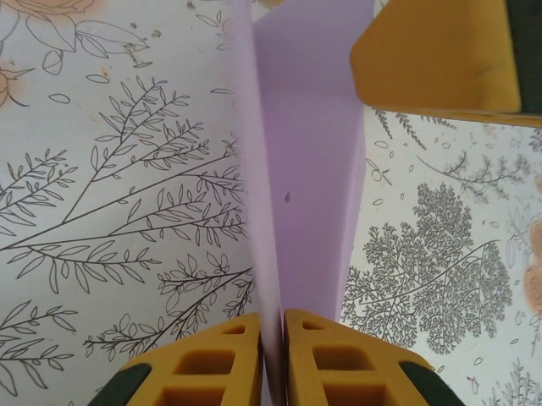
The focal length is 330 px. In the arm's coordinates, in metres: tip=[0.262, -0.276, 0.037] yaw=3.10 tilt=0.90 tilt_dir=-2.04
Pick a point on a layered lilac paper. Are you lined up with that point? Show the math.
Layered lilac paper: pixel (300, 106)
Where the gripper would land if lowered straight down: (274, 327)
Offset right in the image ~ 0.031 m
Offset up in the image ~ 0.102 m
Image right, in the arm's axes = (cos(yaw), sin(yaw)) = (cos(3.10), sin(3.10)) = (-0.999, 0.042)
Image up, in the arm's axes = (-sin(yaw), cos(yaw)) = (-0.042, -0.999)
Move = offset right * image right + offset up * image up = 0.031 * (-0.999, 0.042) + 0.102 * (-0.042, -0.999) = (-0.035, -0.101) m
Goal = tip + move = (0.262, -0.276) + (-0.035, -0.101) = (0.227, -0.377) m
Length of the move = sqrt((-0.035)**2 + (-0.101)**2) = 0.107 m
Lined up (within 0.02 m)? 0.107 >= 0.02, so no
